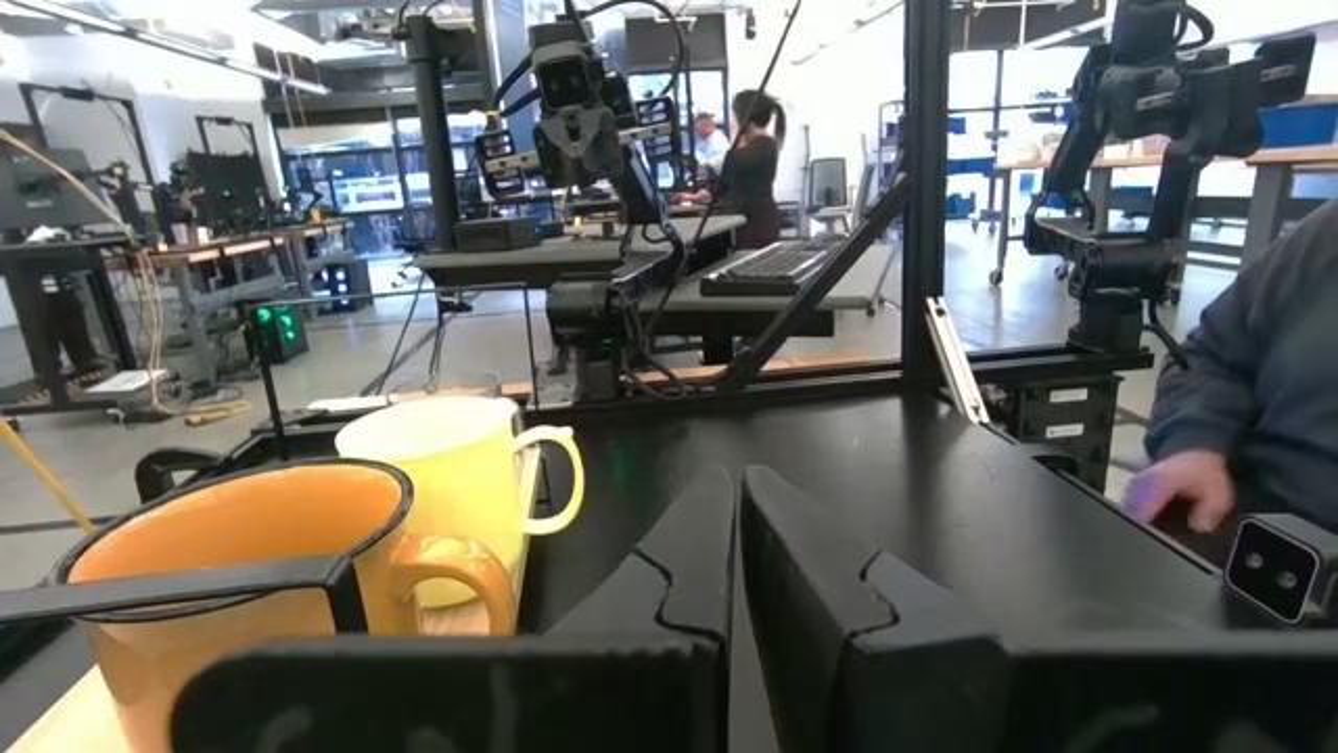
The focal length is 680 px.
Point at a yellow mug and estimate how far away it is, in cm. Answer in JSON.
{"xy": [444, 438], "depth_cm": 33.9}
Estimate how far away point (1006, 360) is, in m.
0.797
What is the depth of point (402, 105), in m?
4.977
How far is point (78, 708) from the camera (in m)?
0.302
